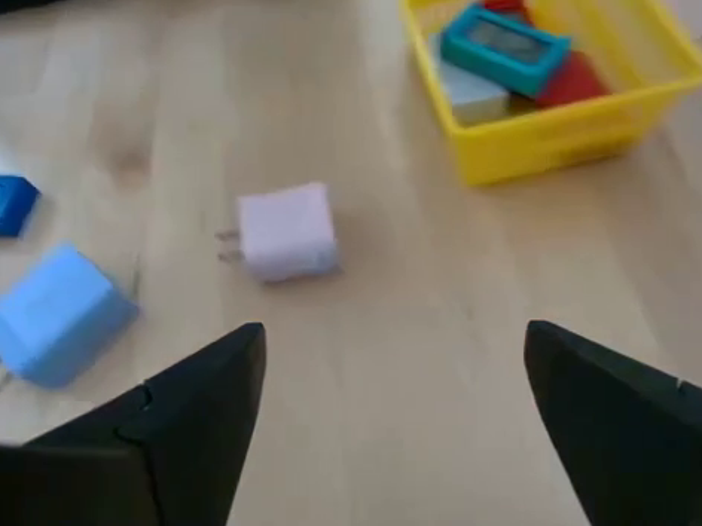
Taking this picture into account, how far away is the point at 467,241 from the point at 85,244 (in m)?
0.208

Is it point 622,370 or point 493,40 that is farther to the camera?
point 493,40

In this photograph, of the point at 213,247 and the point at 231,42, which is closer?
the point at 213,247

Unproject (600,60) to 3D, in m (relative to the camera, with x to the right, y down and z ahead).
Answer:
(0.135, -0.110, 0.257)

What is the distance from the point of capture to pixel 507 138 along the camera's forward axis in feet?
0.691

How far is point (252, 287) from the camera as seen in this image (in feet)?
0.791

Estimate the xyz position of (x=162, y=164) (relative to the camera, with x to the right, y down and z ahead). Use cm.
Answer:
(-11.3, -6.0, 29.1)

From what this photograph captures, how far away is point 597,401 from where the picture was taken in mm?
79

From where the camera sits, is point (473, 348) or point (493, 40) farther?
point (493, 40)

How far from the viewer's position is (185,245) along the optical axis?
26.0 centimetres

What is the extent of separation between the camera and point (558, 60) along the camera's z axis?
243mm

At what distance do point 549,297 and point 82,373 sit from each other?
223 mm

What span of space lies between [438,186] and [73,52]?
29.9cm

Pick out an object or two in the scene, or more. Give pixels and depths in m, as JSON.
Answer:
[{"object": "yellow tray", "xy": [565, 135], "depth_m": 0.218}]

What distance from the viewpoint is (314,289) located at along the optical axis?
0.773 ft

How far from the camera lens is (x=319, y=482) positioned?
0.635 ft

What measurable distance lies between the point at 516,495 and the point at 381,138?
7.52 inches

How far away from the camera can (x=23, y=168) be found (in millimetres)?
307
